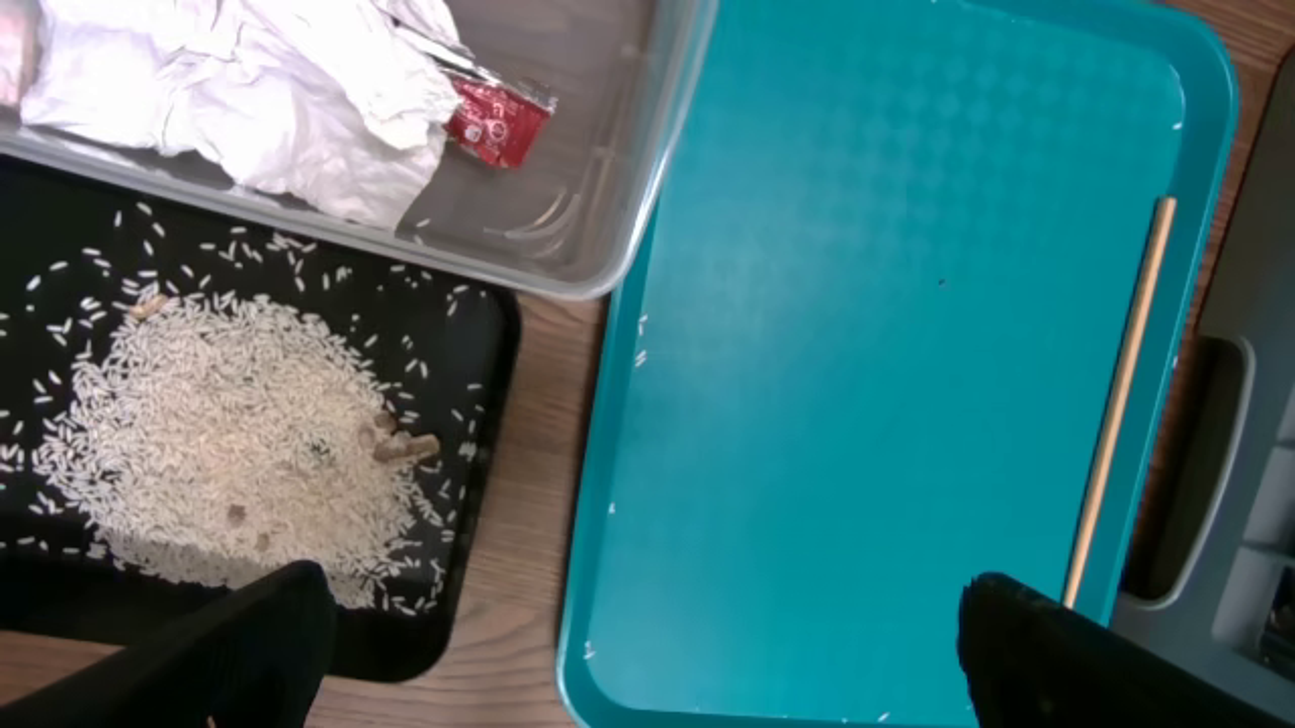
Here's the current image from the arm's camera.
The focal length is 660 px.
From the camera's viewpoint, the closer of the black tray and the red wrapper is the red wrapper.
A gripper closing on the red wrapper needs an opening of about 32 mm.
